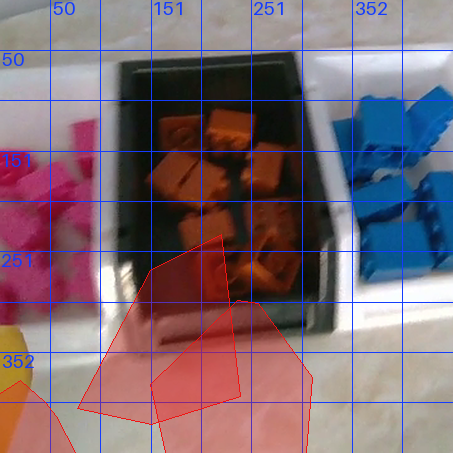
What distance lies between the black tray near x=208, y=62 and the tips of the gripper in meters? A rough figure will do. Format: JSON {"estimate_m": 0.26}
